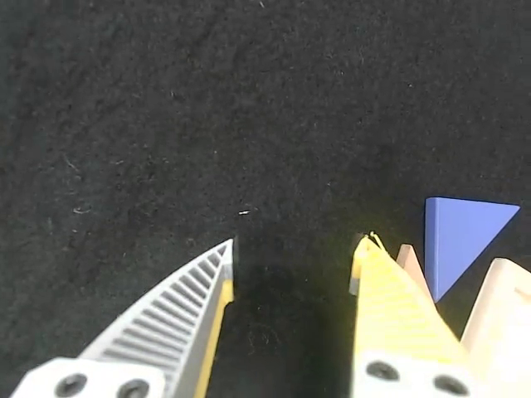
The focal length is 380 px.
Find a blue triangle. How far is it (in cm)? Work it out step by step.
Pixel: (456, 233)
Edge pixels: (424, 208), (479, 255)
Size in the image = √((479 − 424)² + (255 − 208)²) = 72 px
Actual size ≈ 3.2 cm
Depth = focal length × actual size ÷ size in the image = 380 × 3.2 ÷ 72 = 16.9 cm
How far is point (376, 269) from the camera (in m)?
0.116
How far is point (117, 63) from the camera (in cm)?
15.2
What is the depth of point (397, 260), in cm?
17.1
